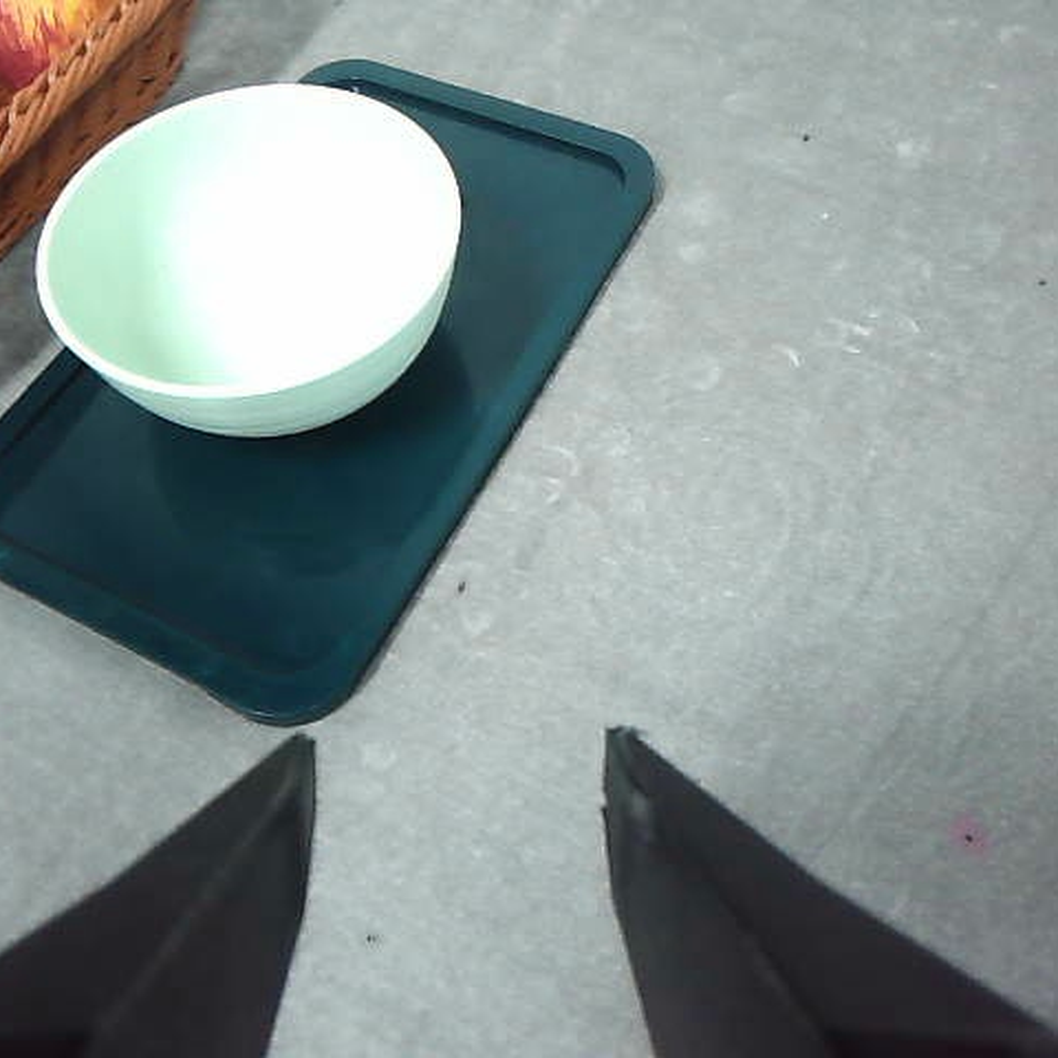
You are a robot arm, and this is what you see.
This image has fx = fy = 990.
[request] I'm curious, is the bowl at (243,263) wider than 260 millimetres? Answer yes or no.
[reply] No
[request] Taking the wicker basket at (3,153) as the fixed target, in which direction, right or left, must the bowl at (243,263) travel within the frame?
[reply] Left
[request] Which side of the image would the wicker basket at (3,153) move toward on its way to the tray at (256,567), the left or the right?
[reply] Right
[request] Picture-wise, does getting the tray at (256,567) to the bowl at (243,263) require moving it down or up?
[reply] Up
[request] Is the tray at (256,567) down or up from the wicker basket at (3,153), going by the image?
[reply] Down
